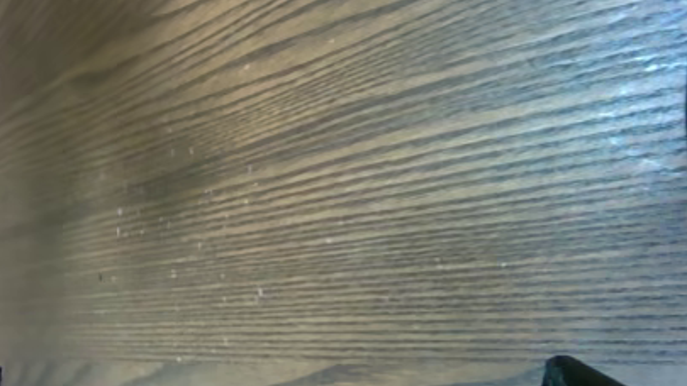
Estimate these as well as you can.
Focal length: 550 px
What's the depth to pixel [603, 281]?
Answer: 6.3 in.
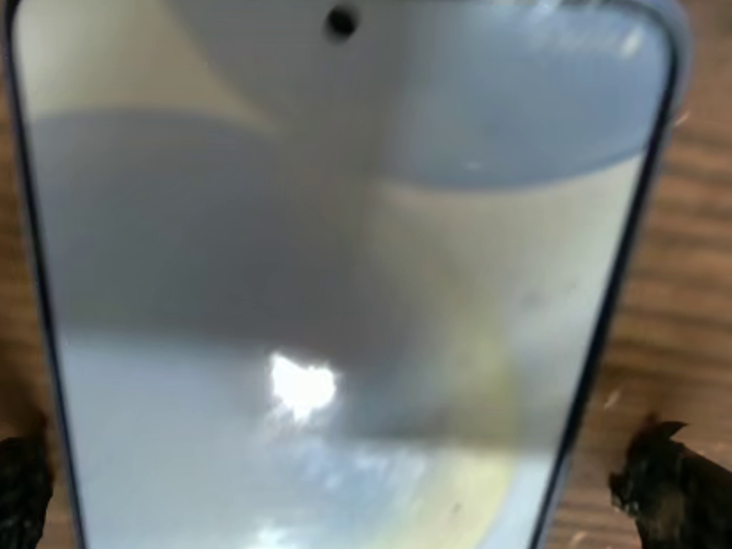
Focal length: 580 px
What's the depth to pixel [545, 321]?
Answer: 3.4 in.
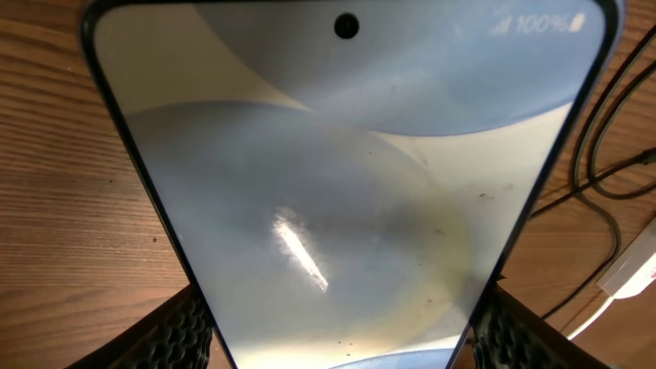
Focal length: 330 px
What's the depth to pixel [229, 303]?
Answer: 3.5 in.
